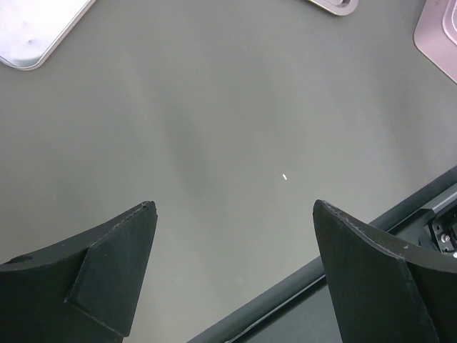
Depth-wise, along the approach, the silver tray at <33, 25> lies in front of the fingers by 20 cm.
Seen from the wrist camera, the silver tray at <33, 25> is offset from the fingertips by 19 cm left.
